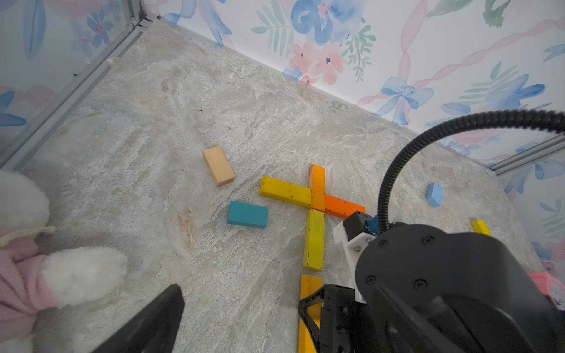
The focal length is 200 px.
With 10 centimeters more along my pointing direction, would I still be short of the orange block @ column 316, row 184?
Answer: Yes.
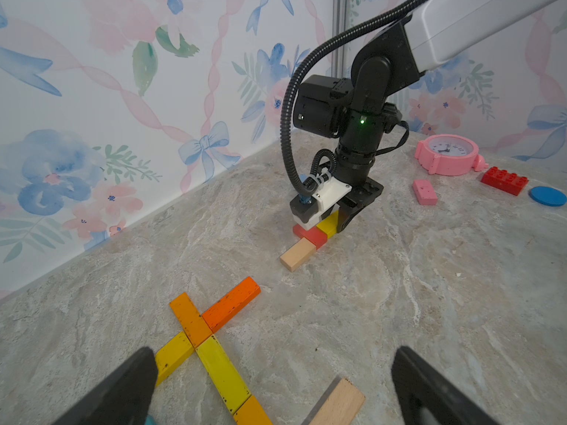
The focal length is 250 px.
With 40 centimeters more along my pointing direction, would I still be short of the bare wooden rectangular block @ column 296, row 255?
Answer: No.
